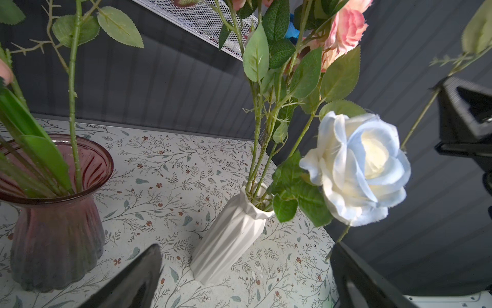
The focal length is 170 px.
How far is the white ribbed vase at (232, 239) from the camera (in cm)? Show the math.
True size ~ 7.5 cm
Opposite edges: (212, 223), (246, 250)
Apparent size = sqrt((246 - 212)**2 + (250 - 223)**2) = 43 px
Depth = focal length * true size / apparent size = 170 * 7.5 / 43 = 29.7 cm
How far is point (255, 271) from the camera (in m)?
0.45
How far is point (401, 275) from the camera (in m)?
0.61
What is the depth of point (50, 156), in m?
0.17
